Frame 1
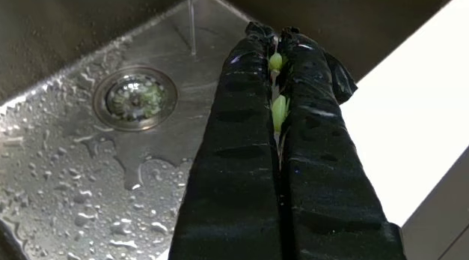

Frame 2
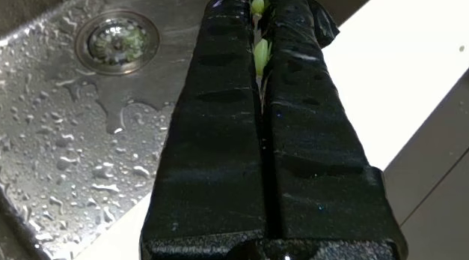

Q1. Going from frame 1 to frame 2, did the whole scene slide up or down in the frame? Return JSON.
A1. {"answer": "up"}

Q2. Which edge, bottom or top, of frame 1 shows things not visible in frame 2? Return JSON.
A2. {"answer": "top"}

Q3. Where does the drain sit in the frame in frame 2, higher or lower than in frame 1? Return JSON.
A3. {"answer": "higher"}

